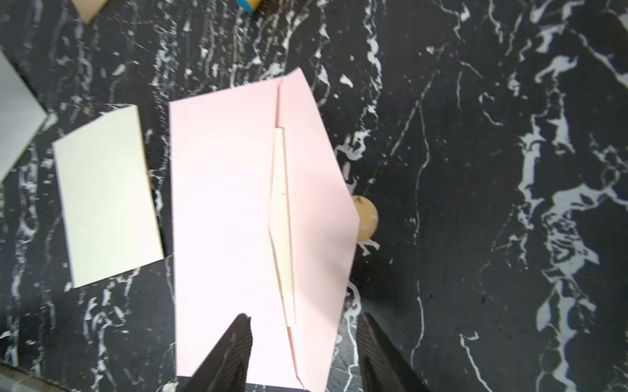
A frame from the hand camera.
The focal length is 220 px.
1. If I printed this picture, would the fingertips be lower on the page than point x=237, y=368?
No.
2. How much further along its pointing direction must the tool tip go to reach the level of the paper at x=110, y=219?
Estimated 12 centimeters.
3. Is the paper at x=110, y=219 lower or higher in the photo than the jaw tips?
In the photo, the paper at x=110, y=219 appears higher than the jaw tips.
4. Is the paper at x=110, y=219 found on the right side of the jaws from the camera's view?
no
